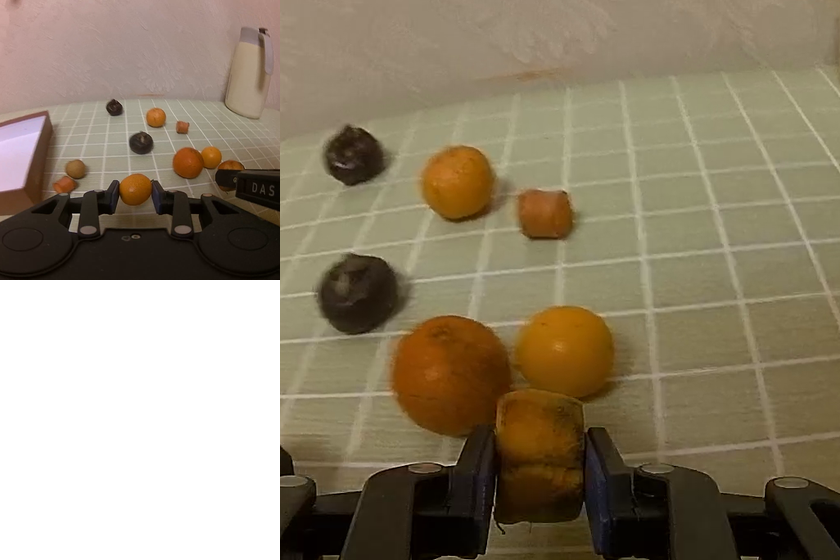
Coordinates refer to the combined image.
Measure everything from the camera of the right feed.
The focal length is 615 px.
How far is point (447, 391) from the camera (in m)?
0.198
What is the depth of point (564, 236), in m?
0.294
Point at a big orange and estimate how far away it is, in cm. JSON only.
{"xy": [451, 376], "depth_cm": 19.8}
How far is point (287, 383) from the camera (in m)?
0.252
